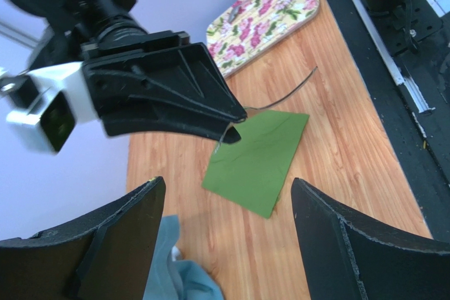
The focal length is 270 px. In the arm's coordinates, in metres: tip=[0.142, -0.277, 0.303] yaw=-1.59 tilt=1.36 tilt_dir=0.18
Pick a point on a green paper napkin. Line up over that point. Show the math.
Green paper napkin: pixel (248, 166)
Spot straight below the gripper: (383, 235)
Offset right in the picture ≈ -0.213 m
Offset up in the picture ≈ 0.145 m
Picture right, in the arm's axes = (cos(yaw), sin(yaw)) = (cos(-1.59), sin(-1.59)) = (-0.019, -1.000)
Picture up, in the arm's axes = (-sin(yaw), cos(yaw)) = (1.000, -0.019)
Move = offset right * picture right + offset up * picture up = -0.213 * (-0.019, -1.000) + 0.145 * (1.000, -0.019) = (0.149, 0.210) m
Goal = tip + move = (0.142, -0.277) + (0.149, 0.210) = (0.291, -0.067) m
Distance to move = sqrt(0.149^2 + 0.210^2) = 0.257 m
Lined up before moving (within 0.02 m)? 0.257 >= 0.02, so no
